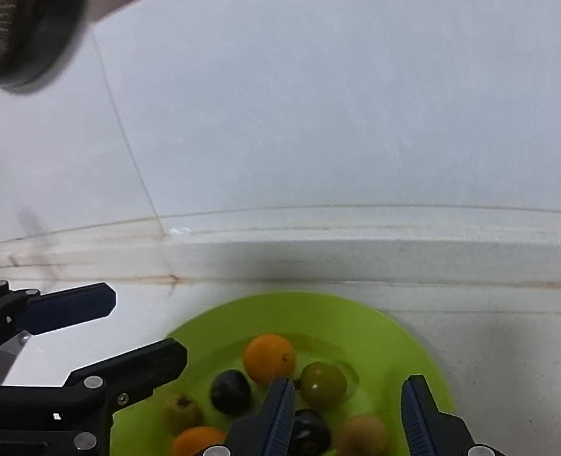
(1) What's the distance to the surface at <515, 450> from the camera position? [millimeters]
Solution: about 142 millimeters
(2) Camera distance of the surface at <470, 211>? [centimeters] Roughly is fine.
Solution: about 24 centimeters
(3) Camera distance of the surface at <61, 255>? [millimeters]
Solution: about 384 millimeters
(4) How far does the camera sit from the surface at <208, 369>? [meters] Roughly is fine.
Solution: about 0.24 meters
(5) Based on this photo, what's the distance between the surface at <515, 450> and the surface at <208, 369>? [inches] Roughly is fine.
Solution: about 8 inches
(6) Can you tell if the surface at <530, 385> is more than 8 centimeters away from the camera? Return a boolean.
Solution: true
